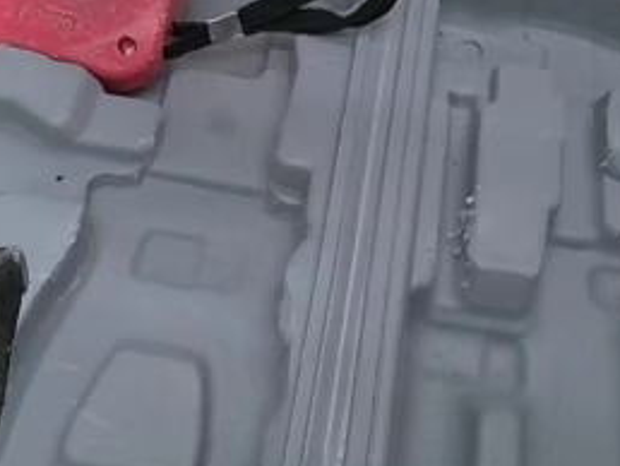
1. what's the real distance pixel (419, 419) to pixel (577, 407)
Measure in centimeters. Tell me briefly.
Approximately 3.4 cm.
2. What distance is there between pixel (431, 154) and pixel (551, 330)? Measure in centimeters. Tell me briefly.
Roughly 4.8 cm in a straight line.
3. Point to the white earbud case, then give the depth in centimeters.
I don't see a white earbud case.
